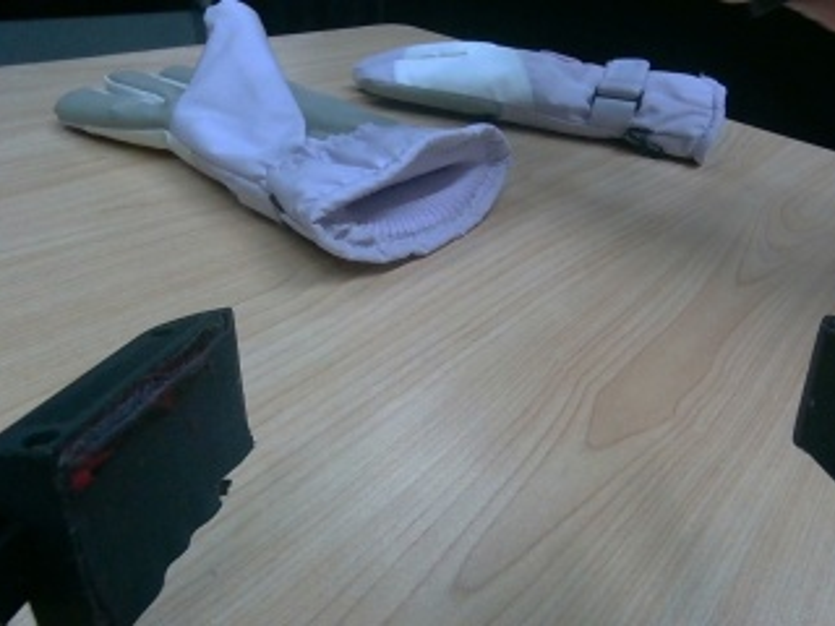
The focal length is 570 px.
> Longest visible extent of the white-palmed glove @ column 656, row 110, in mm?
226 mm
